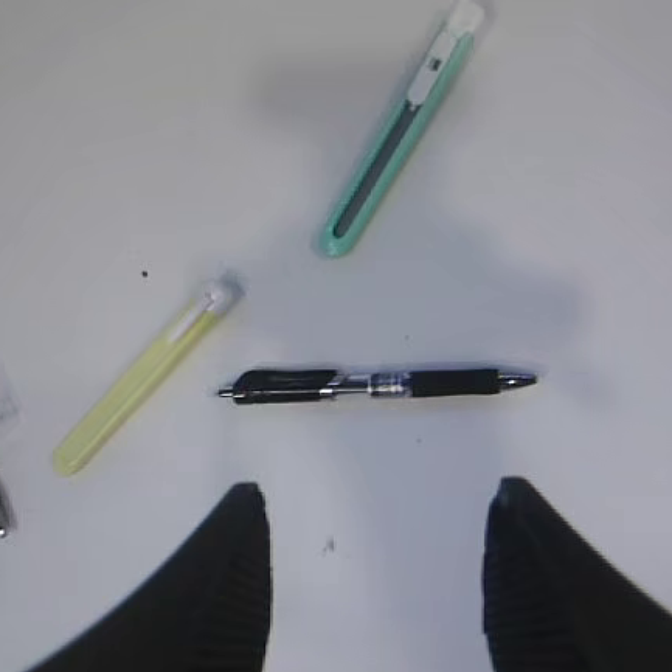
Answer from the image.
the black pen camera range = 0.34 metres.
finger-to-yellow knife at <137, 384> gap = 0.27 metres.
the green knife at <399, 131> sideways distance from gripper = Right by 0.02 metres.
the green knife at <399, 131> forward offset from fingertips along the gripper's pointing direction = 0.25 metres.
